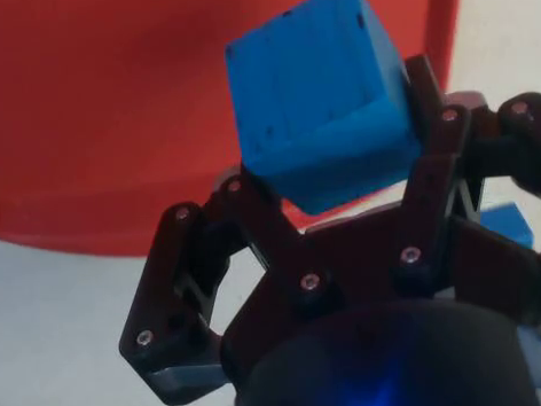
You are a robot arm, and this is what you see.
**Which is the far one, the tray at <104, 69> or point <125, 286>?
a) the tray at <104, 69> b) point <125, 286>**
b

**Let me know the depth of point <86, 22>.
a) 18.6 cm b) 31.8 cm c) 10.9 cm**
b

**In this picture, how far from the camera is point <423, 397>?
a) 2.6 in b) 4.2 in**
b

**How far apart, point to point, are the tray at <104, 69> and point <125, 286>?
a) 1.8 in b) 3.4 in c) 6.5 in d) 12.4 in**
c

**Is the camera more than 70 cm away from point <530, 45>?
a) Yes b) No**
b

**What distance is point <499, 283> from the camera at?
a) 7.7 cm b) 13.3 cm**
b

